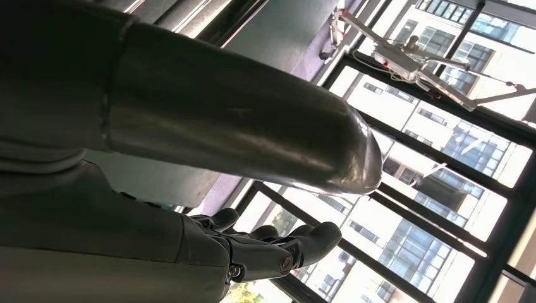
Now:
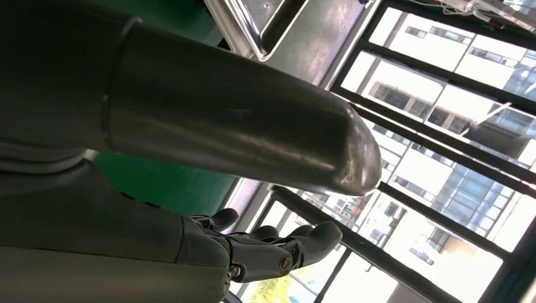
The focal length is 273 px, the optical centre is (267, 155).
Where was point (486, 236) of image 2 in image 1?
[427, 292]
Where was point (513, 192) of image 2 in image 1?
[450, 249]
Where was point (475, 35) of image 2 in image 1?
[418, 101]
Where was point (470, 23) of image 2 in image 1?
[414, 89]
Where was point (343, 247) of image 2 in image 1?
[289, 299]
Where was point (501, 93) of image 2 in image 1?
[439, 154]
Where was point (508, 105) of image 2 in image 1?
[444, 165]
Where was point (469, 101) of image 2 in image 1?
[414, 159]
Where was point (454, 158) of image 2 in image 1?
[400, 213]
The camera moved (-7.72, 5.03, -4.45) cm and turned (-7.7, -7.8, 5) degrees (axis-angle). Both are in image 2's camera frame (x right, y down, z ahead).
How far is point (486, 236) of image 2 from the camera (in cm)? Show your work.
Match in image 1: (427, 292)
Lens distortion: small
Corrected for the turn = (427, 292) rotated by (7.7, 7.8, -5) degrees = (481, 243)
Parallax in y = 243 - 236 = 7 px, too small to triangulate
Depth by eye: about 210.4 cm
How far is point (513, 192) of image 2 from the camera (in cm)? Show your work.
Match in image 1: (450, 249)
Lens distortion: small
Corrected for the turn = (450, 249) rotated by (7.7, 7.8, -5) degrees = (509, 199)
Parallax in y = 199 - 192 = 7 px, too small to triangulate
Depth by eye: about 210.7 cm
